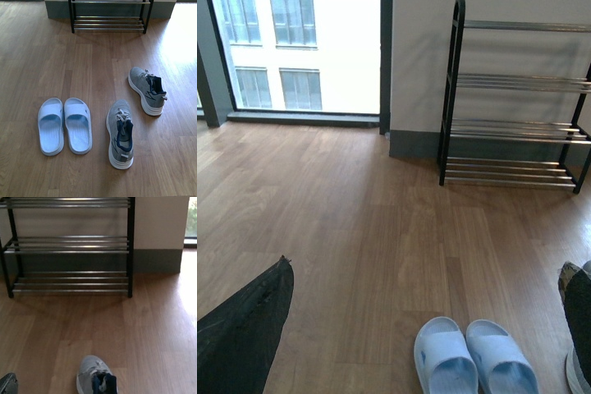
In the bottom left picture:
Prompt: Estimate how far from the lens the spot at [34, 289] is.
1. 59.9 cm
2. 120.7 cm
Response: 2

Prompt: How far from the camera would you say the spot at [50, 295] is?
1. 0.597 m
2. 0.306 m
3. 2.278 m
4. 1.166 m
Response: 4

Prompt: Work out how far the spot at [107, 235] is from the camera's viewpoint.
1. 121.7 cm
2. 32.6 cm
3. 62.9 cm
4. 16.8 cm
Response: 1

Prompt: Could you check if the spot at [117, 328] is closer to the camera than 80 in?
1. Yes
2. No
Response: 1

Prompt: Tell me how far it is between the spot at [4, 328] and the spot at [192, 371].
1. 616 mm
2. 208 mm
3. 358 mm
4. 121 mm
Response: 1

